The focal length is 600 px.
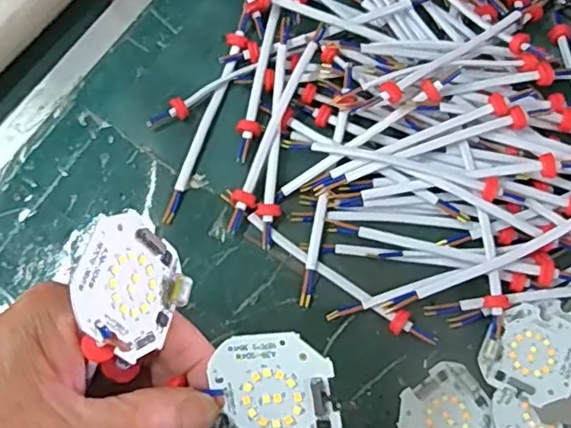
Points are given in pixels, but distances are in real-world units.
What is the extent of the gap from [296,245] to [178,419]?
0.14 meters

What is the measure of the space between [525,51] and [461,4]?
0.179 feet

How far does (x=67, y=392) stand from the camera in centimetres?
20.9

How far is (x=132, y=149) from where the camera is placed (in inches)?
14.04

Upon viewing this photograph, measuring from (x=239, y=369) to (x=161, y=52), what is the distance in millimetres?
227

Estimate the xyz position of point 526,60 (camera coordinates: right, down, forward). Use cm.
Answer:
(14.3, -9.1, 33.7)

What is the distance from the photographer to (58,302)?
0.22 m

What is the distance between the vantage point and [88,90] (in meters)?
0.37

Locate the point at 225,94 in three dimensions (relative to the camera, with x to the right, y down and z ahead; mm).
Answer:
(-36, -74, 363)

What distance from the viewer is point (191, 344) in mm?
230

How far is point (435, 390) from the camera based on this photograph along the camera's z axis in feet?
1.03

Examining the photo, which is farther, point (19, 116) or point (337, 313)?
point (19, 116)

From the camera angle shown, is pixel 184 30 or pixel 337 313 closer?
pixel 337 313

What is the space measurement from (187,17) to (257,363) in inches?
9.72

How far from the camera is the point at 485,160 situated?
0.33 metres

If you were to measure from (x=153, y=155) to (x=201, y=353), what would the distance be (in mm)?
159

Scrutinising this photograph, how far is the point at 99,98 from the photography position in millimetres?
368

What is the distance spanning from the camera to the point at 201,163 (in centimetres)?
35.2

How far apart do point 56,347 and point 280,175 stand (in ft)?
0.54

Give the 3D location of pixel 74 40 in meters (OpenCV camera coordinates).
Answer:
(-0.133, -0.111, 0.382)
